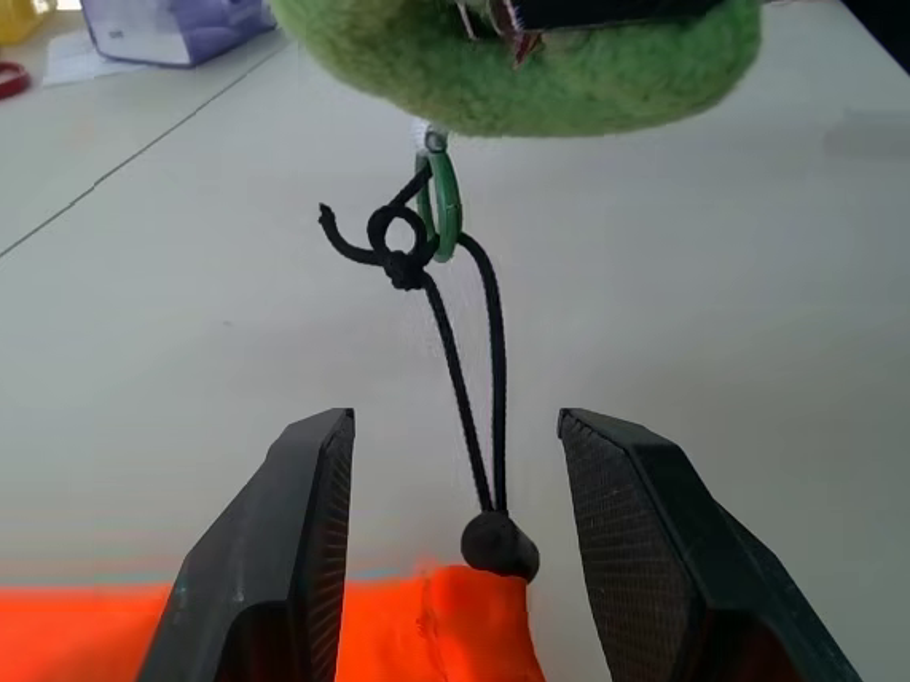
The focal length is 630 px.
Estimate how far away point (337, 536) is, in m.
0.09
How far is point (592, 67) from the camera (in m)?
0.08
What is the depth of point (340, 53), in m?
0.07
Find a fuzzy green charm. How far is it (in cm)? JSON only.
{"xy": [405, 51], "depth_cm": 7.6}
